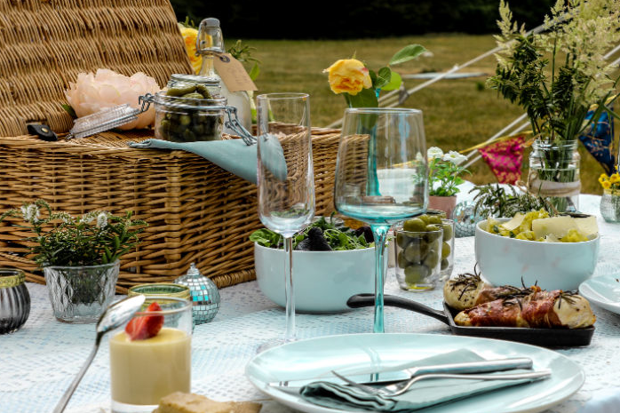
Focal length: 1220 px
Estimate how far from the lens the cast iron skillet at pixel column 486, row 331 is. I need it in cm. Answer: 115.0 cm
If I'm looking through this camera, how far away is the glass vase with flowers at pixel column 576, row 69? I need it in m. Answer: 1.523 m
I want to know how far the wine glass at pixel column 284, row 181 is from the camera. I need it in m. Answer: 1.099 m
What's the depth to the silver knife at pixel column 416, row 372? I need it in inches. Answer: 39.7 in
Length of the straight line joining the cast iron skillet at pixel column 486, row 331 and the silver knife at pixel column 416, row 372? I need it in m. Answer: 0.158 m
